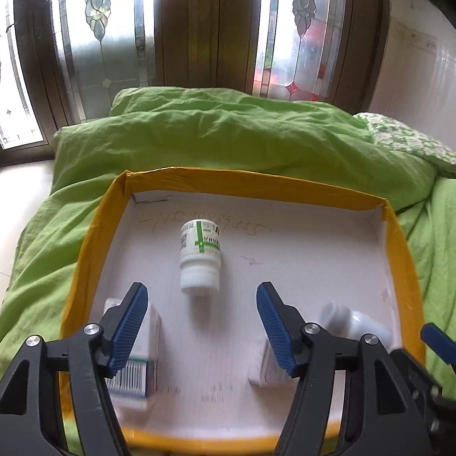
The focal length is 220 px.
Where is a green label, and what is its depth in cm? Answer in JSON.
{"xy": [200, 246], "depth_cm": 16.4}
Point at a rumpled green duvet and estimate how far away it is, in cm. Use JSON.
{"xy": [230, 140], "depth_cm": 24.6}
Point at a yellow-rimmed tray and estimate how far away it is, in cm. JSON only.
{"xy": [247, 181], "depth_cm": 20.5}
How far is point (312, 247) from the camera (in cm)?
19.9
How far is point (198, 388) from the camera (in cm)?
13.1
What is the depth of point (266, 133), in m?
0.236
